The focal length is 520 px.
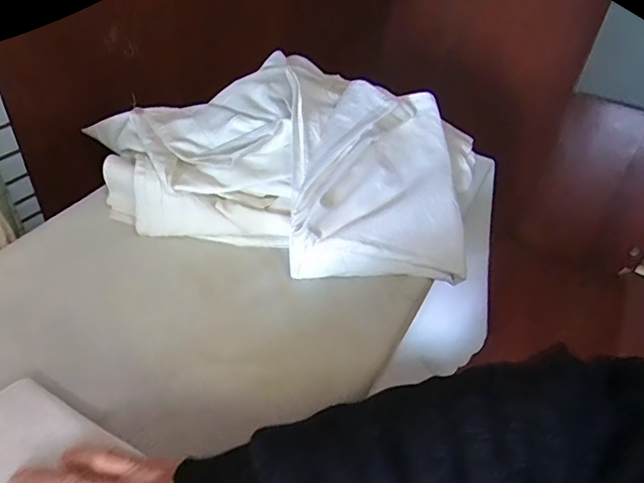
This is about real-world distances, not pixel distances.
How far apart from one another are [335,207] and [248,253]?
106mm

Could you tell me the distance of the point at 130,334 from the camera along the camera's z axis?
45.8 centimetres

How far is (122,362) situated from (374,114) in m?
0.376

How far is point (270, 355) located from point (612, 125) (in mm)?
1112

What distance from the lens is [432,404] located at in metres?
0.321

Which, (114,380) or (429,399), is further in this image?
(114,380)

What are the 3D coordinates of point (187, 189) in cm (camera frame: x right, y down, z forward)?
(-14.1, -5.4, 54.4)

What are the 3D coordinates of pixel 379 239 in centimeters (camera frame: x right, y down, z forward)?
(5.8, -0.2, 52.9)

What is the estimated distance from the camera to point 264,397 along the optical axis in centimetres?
42.1

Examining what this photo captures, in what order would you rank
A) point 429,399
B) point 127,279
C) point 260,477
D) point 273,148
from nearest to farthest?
point 260,477
point 429,399
point 127,279
point 273,148

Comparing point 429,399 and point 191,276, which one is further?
point 191,276

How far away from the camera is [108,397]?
0.411 metres

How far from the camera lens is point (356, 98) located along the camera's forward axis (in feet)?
2.010

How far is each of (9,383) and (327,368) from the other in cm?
25.6

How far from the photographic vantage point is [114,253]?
53.1 cm

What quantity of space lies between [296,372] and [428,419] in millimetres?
153

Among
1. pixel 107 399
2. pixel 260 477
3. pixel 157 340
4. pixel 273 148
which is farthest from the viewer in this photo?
pixel 273 148

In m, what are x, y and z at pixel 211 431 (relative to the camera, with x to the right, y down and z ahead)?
(-0.085, 0.146, 0.400)

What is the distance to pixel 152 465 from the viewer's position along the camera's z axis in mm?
320

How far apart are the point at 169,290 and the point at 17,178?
0.284m

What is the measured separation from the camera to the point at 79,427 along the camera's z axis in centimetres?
37.6

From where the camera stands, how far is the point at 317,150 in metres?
0.562

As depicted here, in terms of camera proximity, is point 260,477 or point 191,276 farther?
point 191,276
